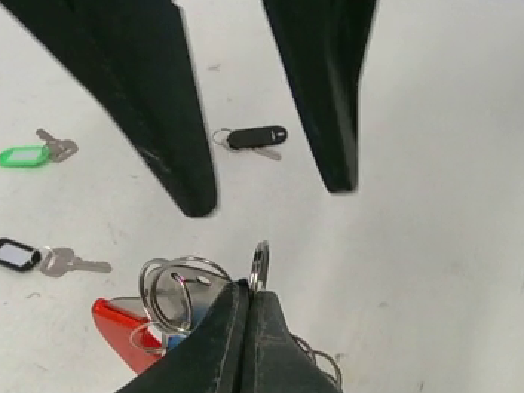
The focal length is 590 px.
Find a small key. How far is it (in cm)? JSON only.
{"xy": [58, 261], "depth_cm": 41.9}
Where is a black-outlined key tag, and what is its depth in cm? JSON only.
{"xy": [5, 251], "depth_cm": 42.7}
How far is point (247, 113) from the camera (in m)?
0.50
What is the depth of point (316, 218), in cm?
41.8
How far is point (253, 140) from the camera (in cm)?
47.0
